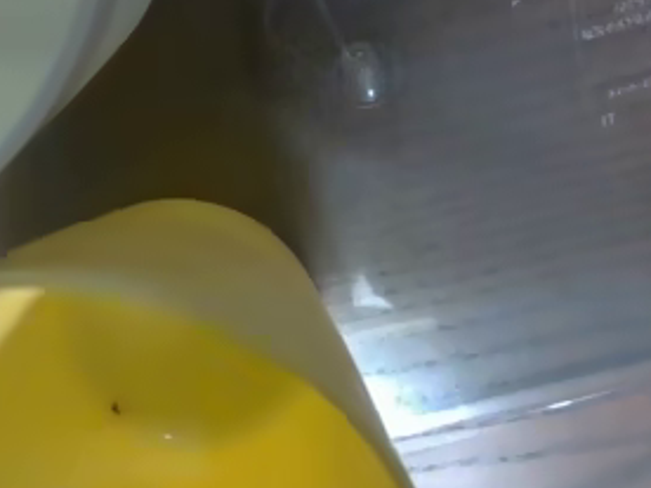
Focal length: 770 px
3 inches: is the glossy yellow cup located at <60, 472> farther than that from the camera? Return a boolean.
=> true
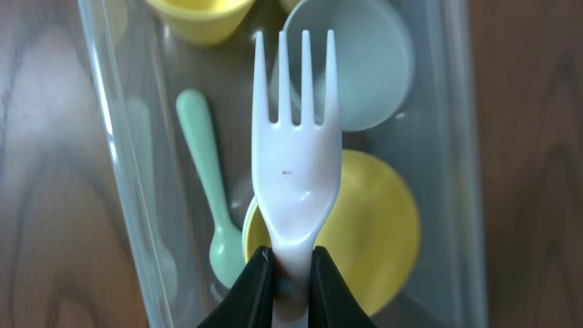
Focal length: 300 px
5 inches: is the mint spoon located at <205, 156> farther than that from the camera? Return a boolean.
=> true
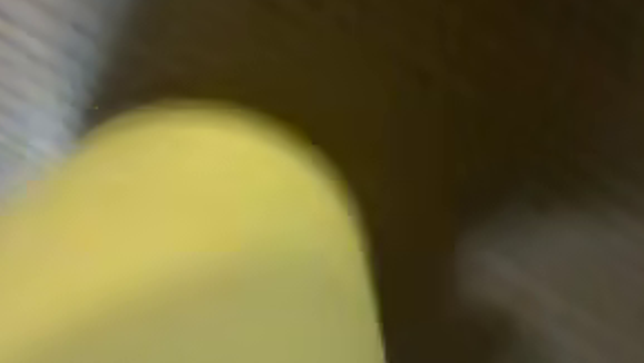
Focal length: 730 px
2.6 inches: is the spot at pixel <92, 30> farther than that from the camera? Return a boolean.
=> true
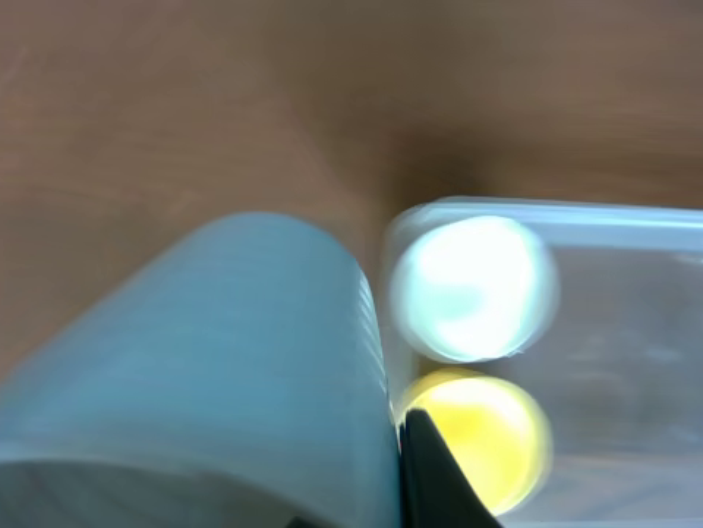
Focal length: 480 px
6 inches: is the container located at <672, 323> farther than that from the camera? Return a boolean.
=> true
